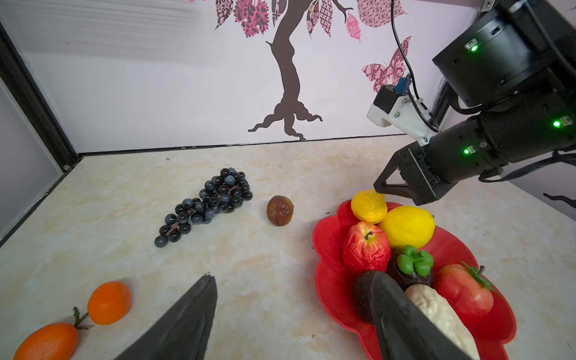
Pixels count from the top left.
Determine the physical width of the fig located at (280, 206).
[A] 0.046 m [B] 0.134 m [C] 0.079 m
[A]
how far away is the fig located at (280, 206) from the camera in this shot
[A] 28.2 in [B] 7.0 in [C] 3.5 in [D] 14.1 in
[D]
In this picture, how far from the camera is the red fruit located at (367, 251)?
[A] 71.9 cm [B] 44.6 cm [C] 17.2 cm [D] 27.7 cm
[D]
